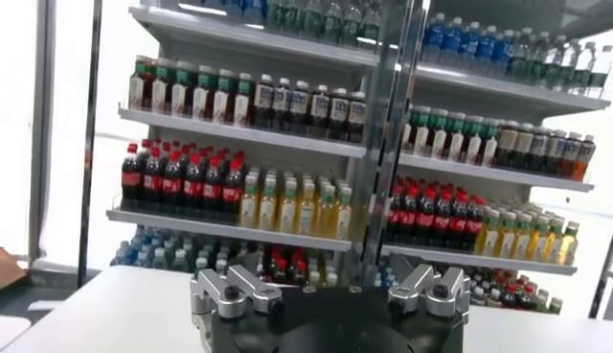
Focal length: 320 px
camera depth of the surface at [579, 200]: 1.70 meters.
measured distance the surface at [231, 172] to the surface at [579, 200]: 1.85 meters.
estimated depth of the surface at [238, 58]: 1.34 meters.
